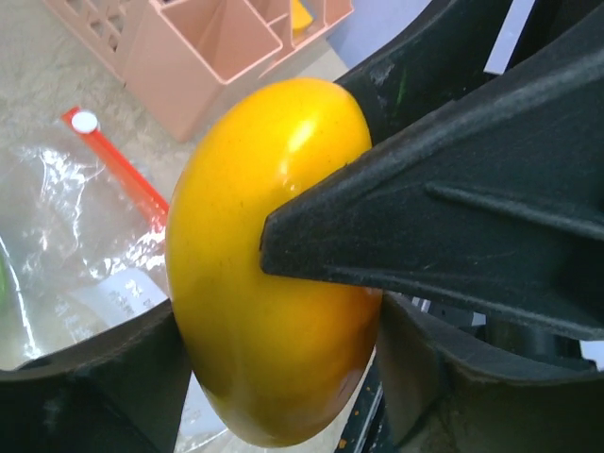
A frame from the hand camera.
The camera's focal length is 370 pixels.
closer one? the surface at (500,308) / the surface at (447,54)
surface at (500,308)
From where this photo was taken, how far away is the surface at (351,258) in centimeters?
7.5
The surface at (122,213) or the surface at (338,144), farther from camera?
surface at (122,213)
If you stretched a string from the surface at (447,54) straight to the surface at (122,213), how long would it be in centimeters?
24.1
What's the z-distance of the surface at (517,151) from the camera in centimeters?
6.6
